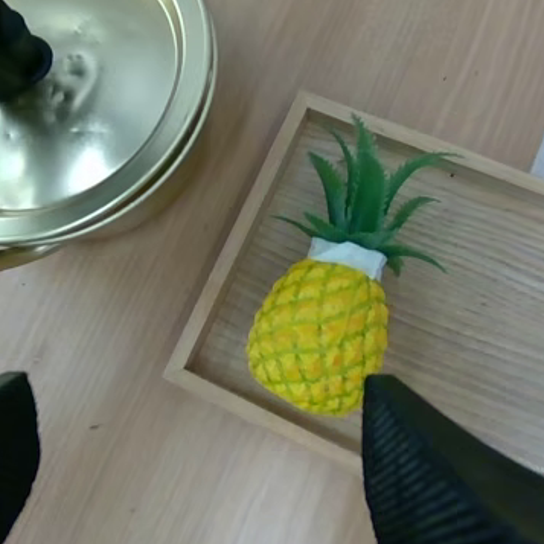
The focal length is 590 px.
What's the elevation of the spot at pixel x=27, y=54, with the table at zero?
9.1 centimeters

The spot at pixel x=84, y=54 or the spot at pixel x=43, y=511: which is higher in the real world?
the spot at pixel x=84, y=54

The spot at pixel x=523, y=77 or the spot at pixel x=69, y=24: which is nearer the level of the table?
the spot at pixel x=523, y=77

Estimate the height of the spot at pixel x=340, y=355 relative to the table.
6.4 centimeters

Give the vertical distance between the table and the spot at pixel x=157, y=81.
7.0 centimeters

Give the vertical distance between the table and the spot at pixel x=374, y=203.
5.7 centimeters

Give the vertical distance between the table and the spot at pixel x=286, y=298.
5.9 centimeters

